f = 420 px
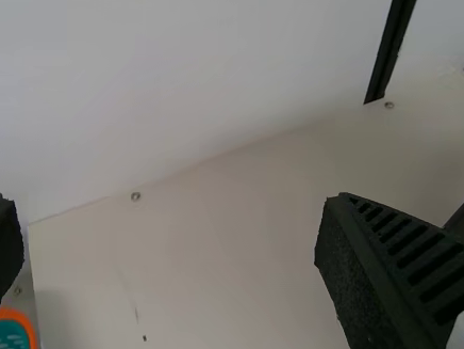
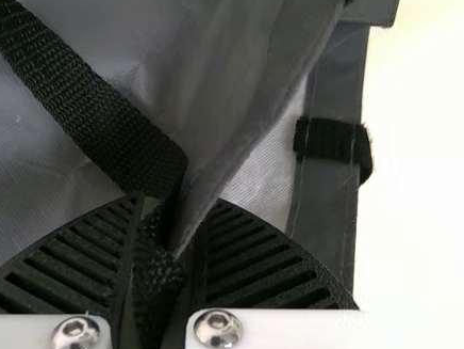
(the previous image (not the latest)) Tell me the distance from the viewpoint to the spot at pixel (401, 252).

91 mm

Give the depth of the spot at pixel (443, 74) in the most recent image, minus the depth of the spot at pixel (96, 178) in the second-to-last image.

-200 mm

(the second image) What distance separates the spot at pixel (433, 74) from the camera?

380 mm

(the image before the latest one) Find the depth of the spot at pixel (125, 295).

537 mm

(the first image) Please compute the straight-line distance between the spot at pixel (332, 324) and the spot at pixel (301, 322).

36 mm

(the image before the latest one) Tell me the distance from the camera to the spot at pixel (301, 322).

512 mm

